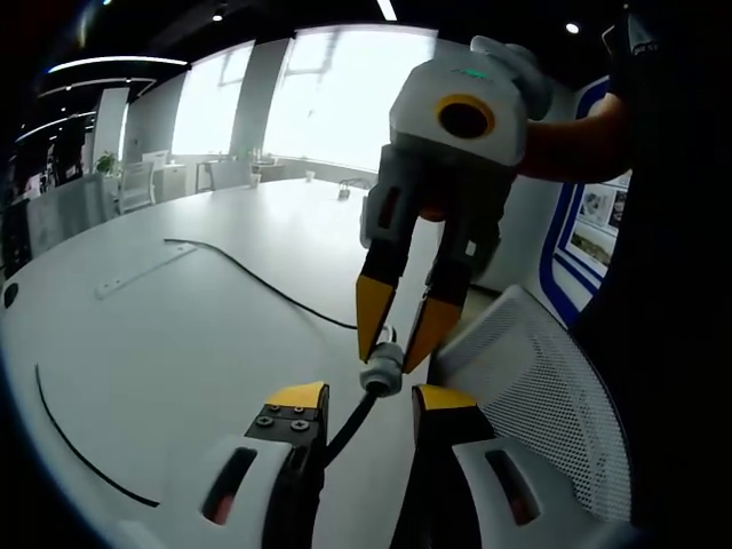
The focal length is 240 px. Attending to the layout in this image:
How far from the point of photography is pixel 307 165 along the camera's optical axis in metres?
2.535

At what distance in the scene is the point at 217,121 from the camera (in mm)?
2639

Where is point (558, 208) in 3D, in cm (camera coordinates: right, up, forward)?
(164.2, 60.0, 158.0)

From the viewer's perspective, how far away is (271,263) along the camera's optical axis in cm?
51.1

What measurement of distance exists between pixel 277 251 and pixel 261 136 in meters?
2.923

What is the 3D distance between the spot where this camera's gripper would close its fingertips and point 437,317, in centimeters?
5.2

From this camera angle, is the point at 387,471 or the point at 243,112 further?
the point at 243,112

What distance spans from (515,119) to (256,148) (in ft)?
11.260

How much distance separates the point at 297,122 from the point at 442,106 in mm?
3038

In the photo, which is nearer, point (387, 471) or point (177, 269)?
point (387, 471)

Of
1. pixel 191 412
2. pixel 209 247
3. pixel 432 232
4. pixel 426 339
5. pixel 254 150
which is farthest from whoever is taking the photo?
pixel 254 150

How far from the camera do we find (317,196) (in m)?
1.311

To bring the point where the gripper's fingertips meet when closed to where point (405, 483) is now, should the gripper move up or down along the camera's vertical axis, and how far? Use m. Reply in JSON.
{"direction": "down", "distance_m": 0.145}

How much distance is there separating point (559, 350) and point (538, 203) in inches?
88.35

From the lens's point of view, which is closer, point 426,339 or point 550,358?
point 426,339

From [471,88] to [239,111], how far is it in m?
3.833

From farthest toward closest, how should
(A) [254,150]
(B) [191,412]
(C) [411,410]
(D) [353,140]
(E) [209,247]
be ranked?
(A) [254,150], (D) [353,140], (E) [209,247], (C) [411,410], (B) [191,412]

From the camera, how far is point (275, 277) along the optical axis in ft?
1.524

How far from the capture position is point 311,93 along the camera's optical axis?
2.181 metres

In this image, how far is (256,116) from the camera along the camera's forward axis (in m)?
2.458

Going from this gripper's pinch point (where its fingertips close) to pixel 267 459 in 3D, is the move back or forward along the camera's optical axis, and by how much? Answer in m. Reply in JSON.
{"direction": "back", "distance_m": 0.066}

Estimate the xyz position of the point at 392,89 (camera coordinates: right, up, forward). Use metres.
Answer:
(0.231, 1.911, 1.921)

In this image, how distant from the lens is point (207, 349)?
263 mm

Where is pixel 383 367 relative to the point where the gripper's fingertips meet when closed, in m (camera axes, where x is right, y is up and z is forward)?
(0.004, 0.011, 0.007)

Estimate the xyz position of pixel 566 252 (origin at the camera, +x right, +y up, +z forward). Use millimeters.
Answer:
(1574, 203, 1466)

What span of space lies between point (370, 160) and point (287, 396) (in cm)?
256.9

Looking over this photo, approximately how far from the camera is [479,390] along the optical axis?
0.262m
